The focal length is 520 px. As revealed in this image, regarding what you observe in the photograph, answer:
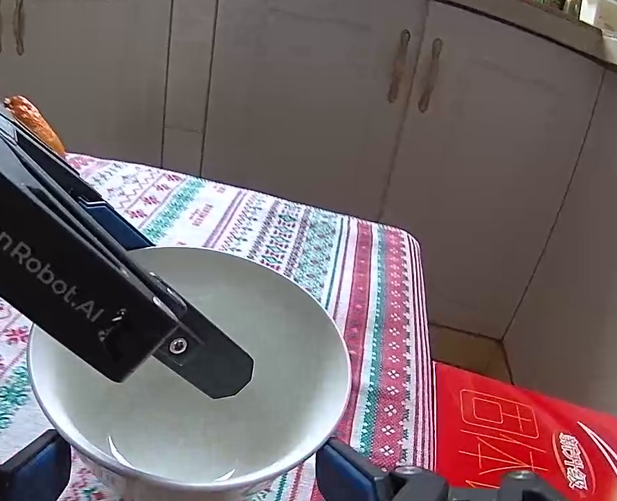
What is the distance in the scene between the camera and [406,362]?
31.2cm

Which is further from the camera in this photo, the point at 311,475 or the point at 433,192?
the point at 433,192

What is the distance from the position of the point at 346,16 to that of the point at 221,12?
229 mm

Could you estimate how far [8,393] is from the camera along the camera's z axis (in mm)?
217

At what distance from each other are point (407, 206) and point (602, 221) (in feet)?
1.32

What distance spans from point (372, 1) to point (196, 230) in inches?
26.62

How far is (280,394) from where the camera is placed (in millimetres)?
174

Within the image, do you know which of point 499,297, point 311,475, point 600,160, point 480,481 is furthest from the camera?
point 499,297

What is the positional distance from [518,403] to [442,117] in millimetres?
740

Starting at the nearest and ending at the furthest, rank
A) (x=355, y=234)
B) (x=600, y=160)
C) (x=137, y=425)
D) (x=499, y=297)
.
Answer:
(x=137, y=425), (x=355, y=234), (x=600, y=160), (x=499, y=297)

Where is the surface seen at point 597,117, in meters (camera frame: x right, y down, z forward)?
(0.584, -0.276, 0.885)

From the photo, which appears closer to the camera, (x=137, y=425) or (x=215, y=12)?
(x=137, y=425)

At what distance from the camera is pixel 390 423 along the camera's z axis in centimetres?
26.5

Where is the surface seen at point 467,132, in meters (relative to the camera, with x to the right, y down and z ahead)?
(0.316, -0.233, 0.963)

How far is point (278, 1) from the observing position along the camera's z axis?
34.54 inches

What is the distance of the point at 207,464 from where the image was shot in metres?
0.16

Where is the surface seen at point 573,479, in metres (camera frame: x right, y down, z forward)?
(0.171, 0.129, 0.265)

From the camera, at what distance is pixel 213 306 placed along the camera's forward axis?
0.621 ft

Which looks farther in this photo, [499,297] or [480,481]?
[499,297]

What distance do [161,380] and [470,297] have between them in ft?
3.44

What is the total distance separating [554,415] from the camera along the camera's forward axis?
31.5cm

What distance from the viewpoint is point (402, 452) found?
24.9 cm

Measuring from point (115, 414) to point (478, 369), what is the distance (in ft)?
3.51
